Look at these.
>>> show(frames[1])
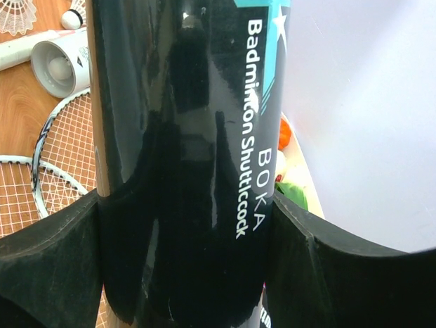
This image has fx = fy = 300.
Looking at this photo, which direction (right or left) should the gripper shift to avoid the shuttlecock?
right
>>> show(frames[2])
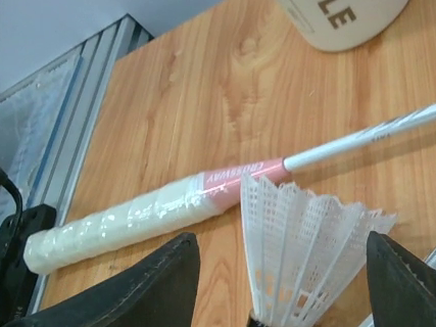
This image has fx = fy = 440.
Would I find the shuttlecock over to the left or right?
right
